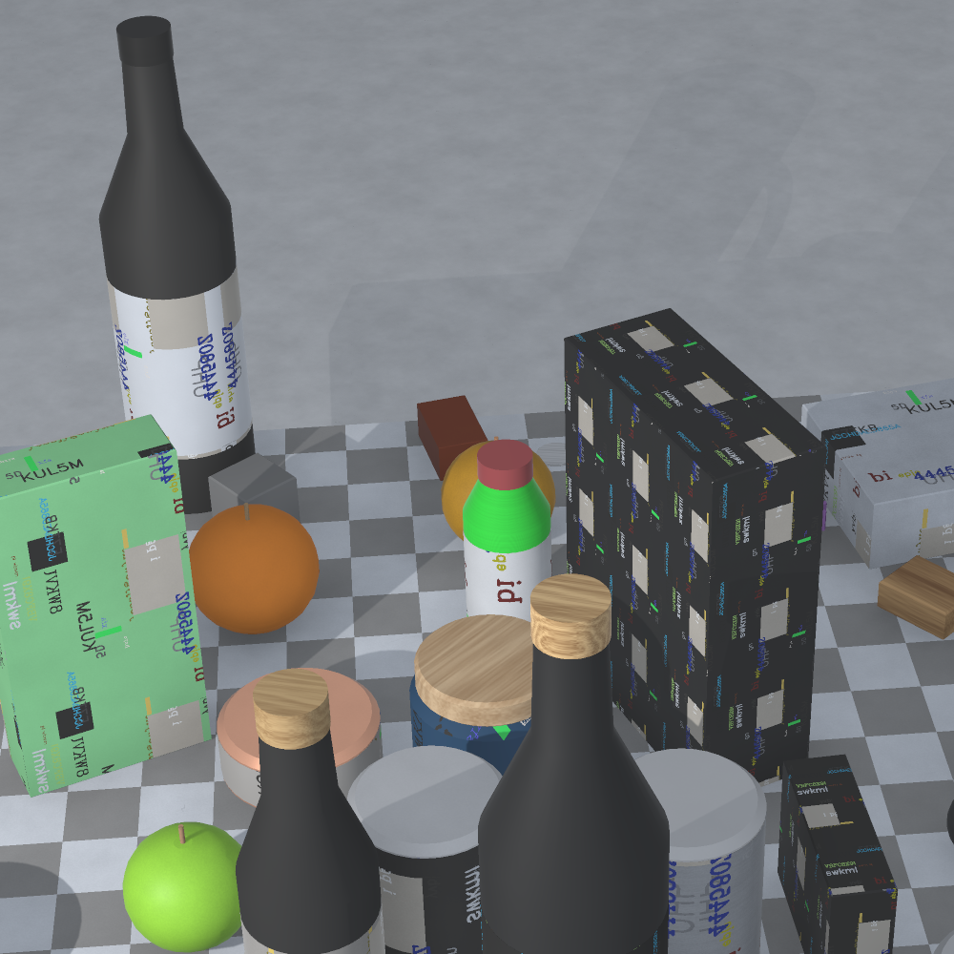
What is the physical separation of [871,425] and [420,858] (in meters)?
0.501

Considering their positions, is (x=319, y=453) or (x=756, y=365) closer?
(x=319, y=453)

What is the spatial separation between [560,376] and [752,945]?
183.9 centimetres

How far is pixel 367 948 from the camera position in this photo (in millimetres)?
1026

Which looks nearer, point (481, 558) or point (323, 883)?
point (323, 883)

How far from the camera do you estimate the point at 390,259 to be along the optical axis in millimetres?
3175

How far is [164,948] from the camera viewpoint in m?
1.160

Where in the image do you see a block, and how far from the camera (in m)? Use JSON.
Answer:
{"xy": [921, 595], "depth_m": 1.357}

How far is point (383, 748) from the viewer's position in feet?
4.243

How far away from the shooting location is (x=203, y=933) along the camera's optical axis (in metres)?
1.146

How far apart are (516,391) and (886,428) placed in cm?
146.6

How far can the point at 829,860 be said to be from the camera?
43.56 inches

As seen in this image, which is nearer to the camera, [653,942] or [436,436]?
[653,942]

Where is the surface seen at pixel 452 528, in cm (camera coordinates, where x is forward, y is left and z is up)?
(142.3, 1.4, -3.0)

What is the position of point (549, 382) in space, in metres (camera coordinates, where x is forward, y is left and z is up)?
(2.914, -0.086, 0.113)

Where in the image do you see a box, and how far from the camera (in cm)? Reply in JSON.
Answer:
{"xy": [96, 607], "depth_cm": 122.5}

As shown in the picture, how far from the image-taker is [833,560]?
4.655 ft

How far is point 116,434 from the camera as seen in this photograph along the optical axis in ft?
3.972

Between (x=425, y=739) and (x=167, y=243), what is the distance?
35.3cm
